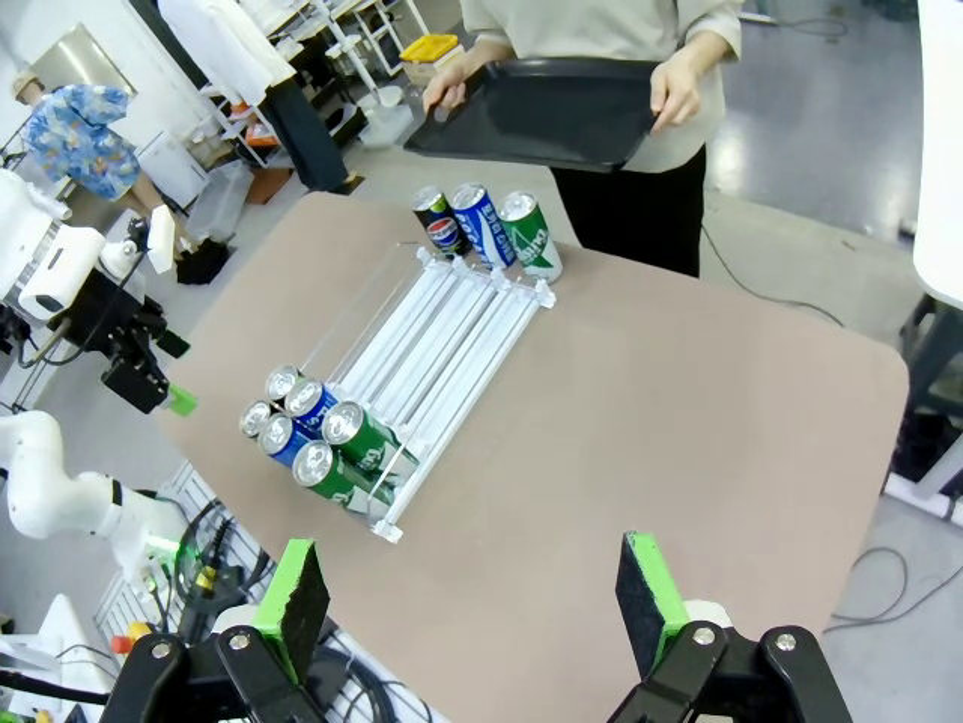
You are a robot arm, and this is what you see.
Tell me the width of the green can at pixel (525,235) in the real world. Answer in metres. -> 0.051 metres
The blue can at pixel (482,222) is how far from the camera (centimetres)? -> 71.0 centimetres
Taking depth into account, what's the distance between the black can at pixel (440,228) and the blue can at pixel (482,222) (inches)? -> 3.6 inches
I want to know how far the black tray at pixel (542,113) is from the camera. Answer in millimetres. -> 749 millimetres
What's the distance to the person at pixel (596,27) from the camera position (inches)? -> 26.8 inches
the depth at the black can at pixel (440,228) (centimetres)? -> 77.9 centimetres
